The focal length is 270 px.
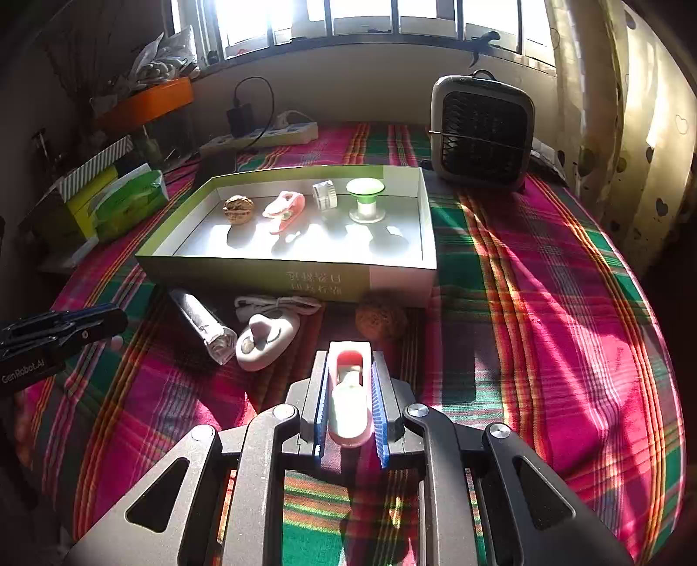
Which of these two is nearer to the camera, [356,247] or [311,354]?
[311,354]

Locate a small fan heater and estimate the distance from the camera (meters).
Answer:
(482, 130), 0.220 meters

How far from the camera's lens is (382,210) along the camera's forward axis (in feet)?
0.799

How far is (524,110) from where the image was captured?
0.181 meters

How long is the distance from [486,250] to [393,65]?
1.581 ft

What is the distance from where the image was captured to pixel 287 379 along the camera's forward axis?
14.4 cm

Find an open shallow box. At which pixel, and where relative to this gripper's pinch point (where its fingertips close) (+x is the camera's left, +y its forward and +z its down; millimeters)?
(392, 278), offset (-25, 21, -44)

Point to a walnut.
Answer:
(238, 209)

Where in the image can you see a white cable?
[279, 302]

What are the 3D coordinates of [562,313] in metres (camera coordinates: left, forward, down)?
(-0.163, 0.154, 0.016)

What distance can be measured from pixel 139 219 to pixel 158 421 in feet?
1.042

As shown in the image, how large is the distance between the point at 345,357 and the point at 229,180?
10.48 inches

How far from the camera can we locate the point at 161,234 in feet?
0.689

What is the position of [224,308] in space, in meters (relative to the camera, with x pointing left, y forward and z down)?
(0.090, 0.183, 0.012)

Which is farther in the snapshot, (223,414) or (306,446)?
(223,414)

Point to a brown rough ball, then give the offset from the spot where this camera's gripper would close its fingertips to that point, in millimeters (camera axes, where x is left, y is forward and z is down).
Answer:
[380,318], offset (-17, 13, -22)

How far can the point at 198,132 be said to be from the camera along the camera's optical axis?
545 millimetres

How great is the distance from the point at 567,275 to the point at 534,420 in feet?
0.464

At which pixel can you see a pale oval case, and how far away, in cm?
(267,337), 13.9 cm

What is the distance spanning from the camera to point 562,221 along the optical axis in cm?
23.2

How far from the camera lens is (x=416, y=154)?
35.9cm

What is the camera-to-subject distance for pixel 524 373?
131 mm

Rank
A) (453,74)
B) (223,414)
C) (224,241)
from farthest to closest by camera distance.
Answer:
(453,74) → (224,241) → (223,414)
